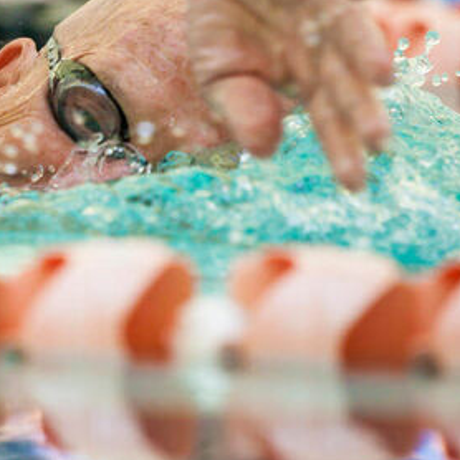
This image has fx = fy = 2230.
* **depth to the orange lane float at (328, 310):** 114.6 centimetres
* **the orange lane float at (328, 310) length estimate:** 10.0 centimetres
